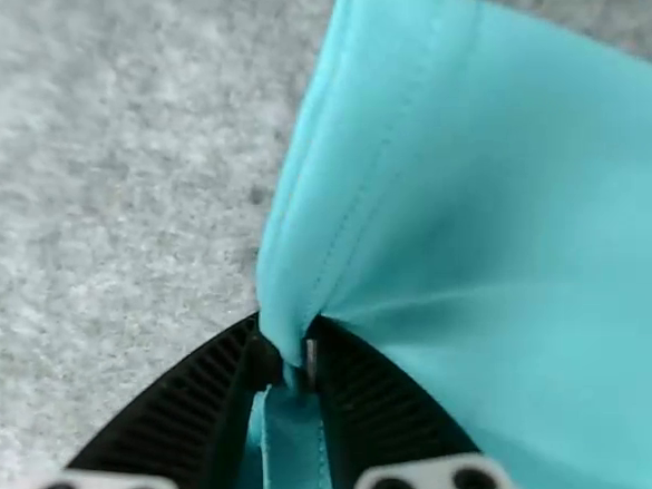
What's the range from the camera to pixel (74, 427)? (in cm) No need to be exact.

Pixel (74, 427) is at a depth of 14 cm.

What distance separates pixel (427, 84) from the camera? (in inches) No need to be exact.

Pixel (427, 84) appears at a camera distance of 3 in.

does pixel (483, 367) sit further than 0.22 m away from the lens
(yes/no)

No

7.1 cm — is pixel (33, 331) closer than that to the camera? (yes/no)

No

